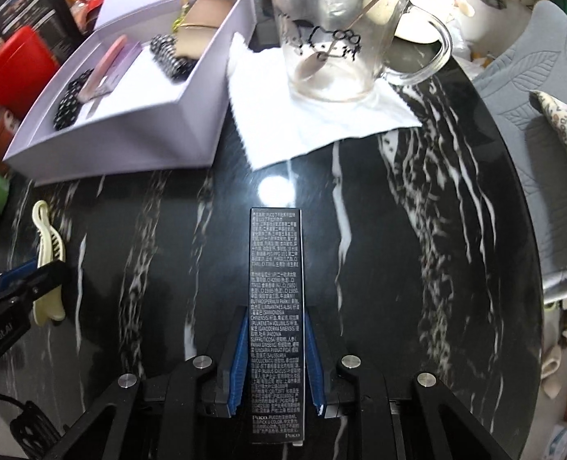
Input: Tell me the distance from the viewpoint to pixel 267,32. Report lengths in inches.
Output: 8.4
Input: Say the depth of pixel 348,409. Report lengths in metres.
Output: 0.060
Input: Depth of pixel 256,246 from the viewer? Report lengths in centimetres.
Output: 11.5
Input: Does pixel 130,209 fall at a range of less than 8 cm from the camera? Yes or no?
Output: No
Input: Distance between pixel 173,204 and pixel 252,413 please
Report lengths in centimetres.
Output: 12.7
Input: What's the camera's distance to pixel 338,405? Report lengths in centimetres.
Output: 5.9
